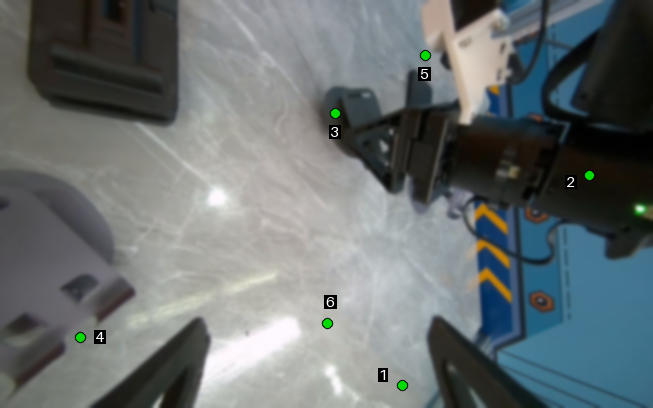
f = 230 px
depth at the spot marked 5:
0.431m
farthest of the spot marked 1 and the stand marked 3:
The spot marked 1
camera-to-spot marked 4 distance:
0.142m
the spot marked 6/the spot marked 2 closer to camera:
The spot marked 2
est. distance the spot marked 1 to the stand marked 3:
0.390m
